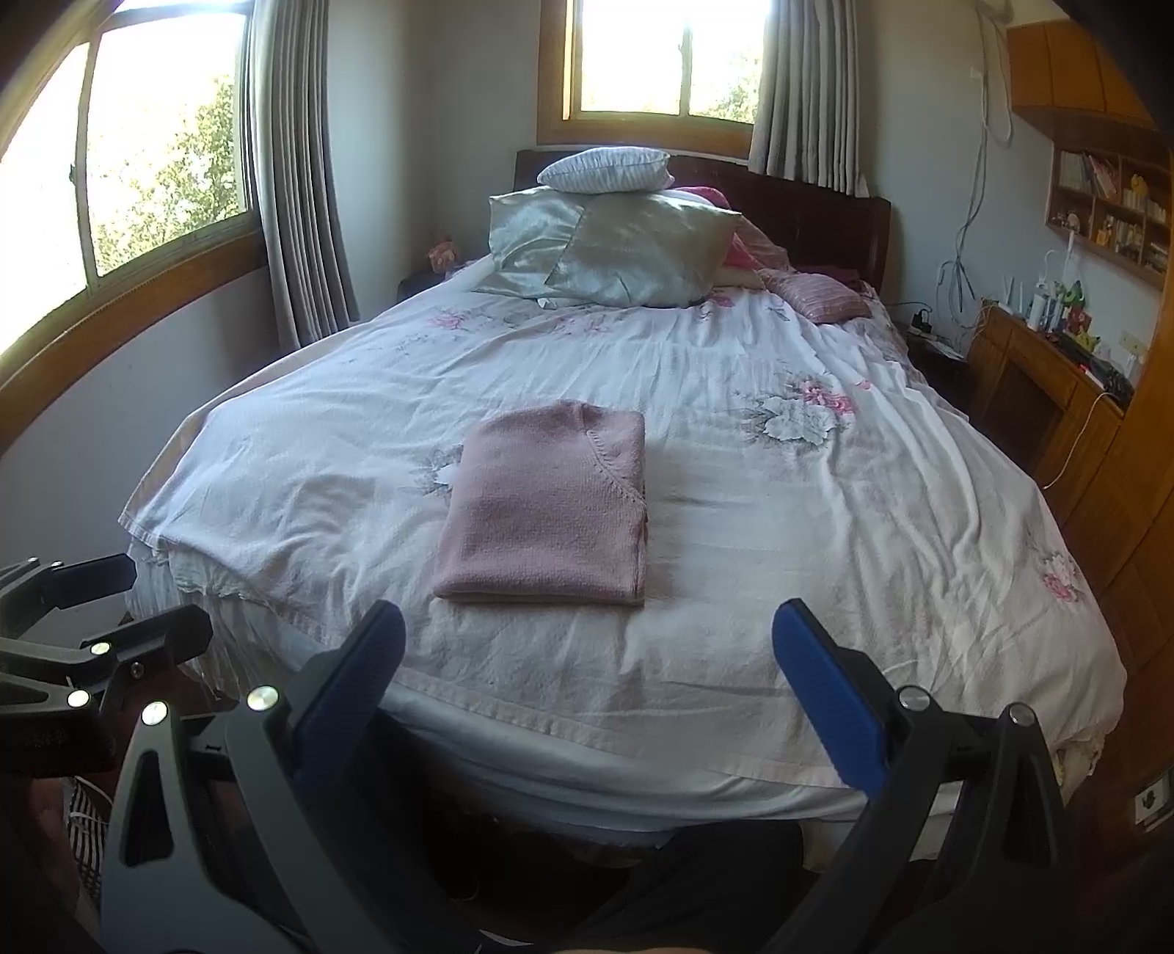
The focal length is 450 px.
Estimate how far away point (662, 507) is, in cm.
51.6
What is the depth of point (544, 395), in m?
0.721
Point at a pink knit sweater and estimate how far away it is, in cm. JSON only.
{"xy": [547, 507], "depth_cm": 46.4}
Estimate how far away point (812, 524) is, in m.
0.489
